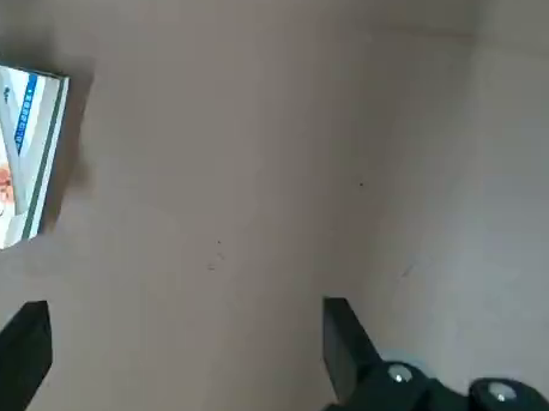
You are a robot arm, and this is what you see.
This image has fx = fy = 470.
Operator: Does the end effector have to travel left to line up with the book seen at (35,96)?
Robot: Yes
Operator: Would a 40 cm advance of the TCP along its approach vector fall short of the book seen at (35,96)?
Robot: No
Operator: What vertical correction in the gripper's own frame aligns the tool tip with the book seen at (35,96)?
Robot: 6.3 cm up
